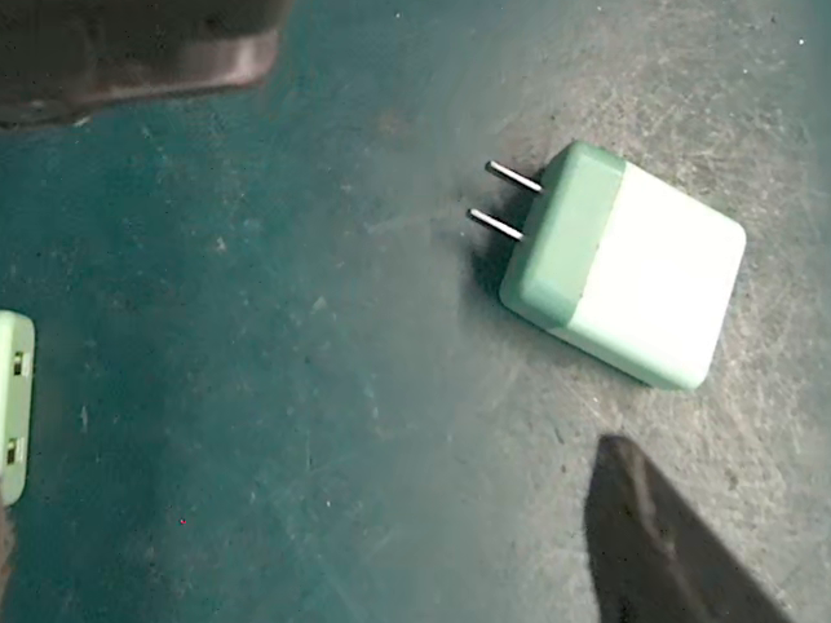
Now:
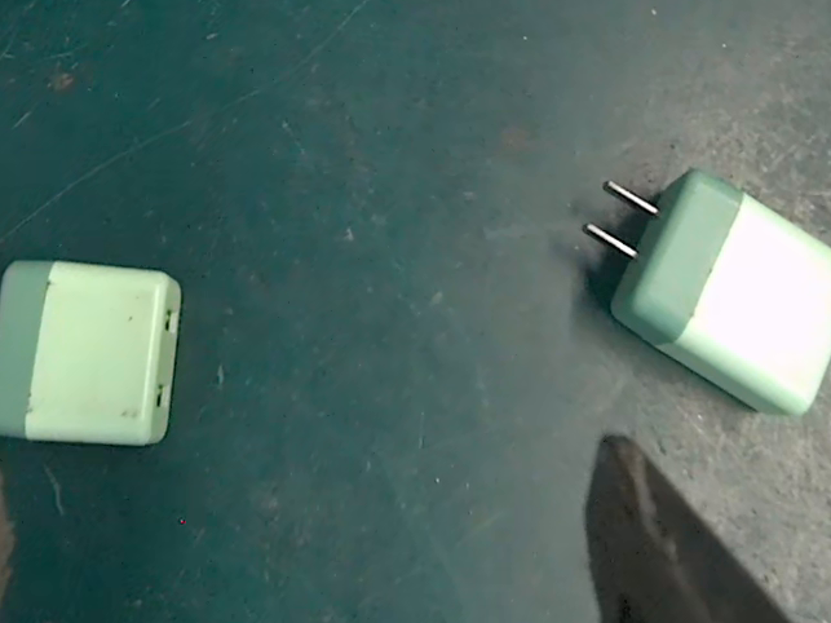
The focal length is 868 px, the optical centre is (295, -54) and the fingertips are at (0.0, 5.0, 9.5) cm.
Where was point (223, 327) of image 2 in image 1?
[84, 363]
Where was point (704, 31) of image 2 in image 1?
out of view
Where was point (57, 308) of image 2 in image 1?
out of view
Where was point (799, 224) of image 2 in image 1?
[682, 187]
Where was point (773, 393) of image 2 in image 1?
[666, 366]
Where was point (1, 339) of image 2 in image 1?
out of view
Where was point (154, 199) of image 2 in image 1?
out of view
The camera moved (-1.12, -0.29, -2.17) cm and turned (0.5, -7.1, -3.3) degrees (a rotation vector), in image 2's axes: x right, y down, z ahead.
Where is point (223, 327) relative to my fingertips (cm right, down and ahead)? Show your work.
Match in image 1: (84, 363)
Lens distortion: small
Corrected for the turn = (84, 363) rotated by (-0.5, 7.1, 3.3) degrees = (171, 353)
Shift in x = 171 - 223 = -52 px
Pixels from centre = 171 - 295 = -124 px
Depth = (focal length * move right - pixels from centre * move ahead) / shift = (868 * (-1.12) - (-124) * (-2.17)) / (-52) = (-972.16 - 269.08) / (-52) = -1241.24 / (-52) = 23.9 cm
Right of the camera ≈ -2.0 cm
Down from the camera ≈ 9.7 cm
From the fingertips = (right, down, depth) - fingertips = (-2.0, 9.7, 23.9) - (0.0, 5.0, 9.5) = (-2.0, 4.7, 14.4) cm
Between the fingers? no
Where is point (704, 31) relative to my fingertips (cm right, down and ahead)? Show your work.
Match in image 1: out of view, so can't triangulate
Estimated depth ≈ 26.4 cm
Right of the camera ≈ 12.5 cm
Down from the camera ≈ 2.4 cm
From the fingertips = (right, down, depth) - fingertips = (12.5, 2.4, 26.4) - (0.0, 5.0, 9.5) = (12.5, -2.6, 16.9) cm
Between the fingers? no
